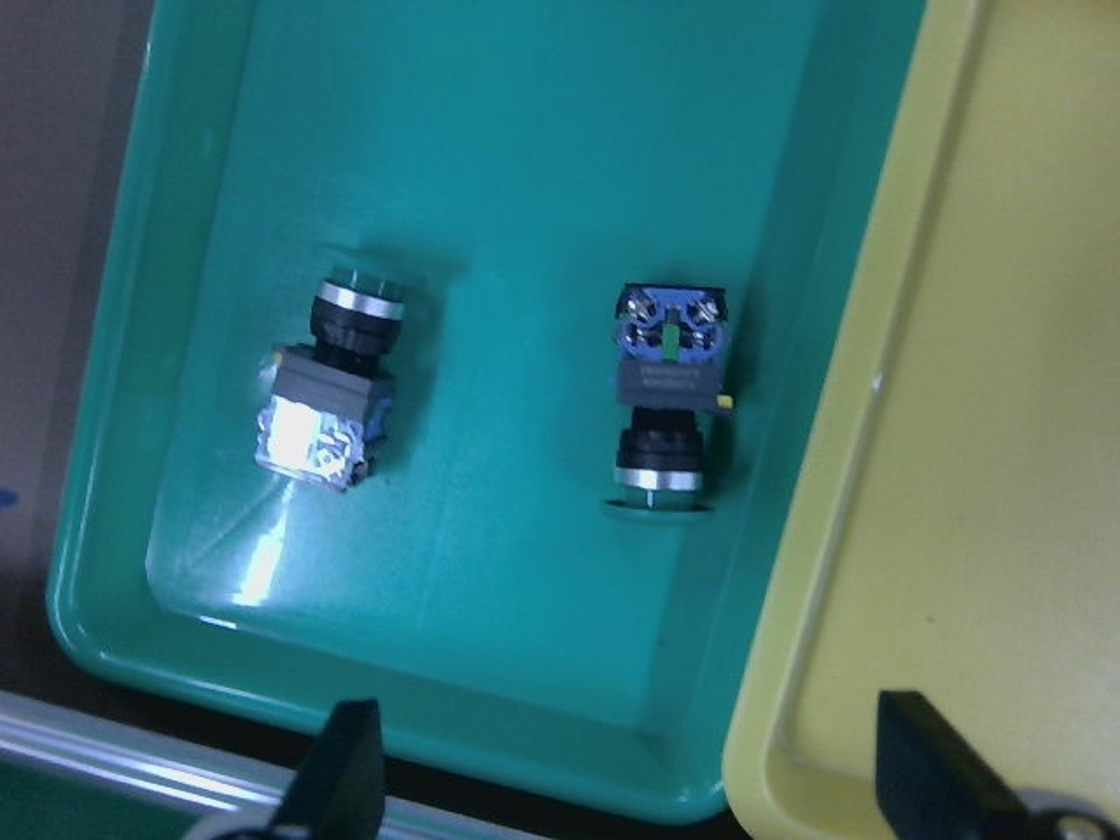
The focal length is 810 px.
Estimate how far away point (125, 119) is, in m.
0.292
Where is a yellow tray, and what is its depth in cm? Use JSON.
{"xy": [947, 567], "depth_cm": 28.4}
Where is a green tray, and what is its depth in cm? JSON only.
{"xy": [534, 156], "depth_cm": 28.1}
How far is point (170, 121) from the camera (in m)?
0.270
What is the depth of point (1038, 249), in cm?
27.2
